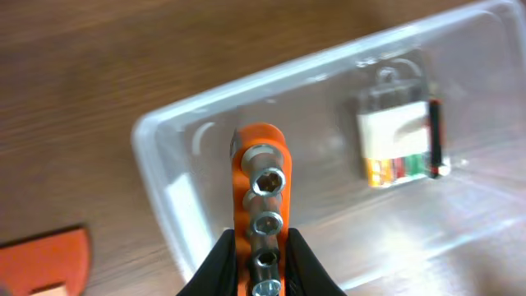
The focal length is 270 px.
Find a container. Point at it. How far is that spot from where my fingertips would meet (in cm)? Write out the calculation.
Where the fingertips would meet: at (261, 243), depth: about 9.5 cm
Container: at (375, 230), depth: about 32.6 cm
Forward = object depth - fingertip depth = 32.6 - 9.5 = 23.1 cm
Right of the fingertips: about 13.7 cm
Down from the fingertips: about 6.7 cm
Straight-line distance = sqrt(forward^2 + right^2 + down^2) = sqrt(23.1^2 + 13.7^2 + 6.7^2) = 27.7 cm
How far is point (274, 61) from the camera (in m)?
0.29
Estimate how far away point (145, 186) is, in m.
0.29
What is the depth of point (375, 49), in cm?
30.2
